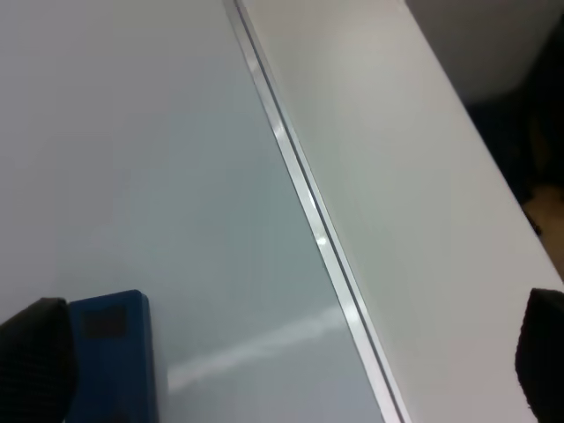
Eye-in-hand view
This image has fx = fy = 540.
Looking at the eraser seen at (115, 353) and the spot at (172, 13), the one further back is the spot at (172, 13).
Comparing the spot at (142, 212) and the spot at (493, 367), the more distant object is the spot at (142, 212).
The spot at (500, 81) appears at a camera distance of 1137mm.
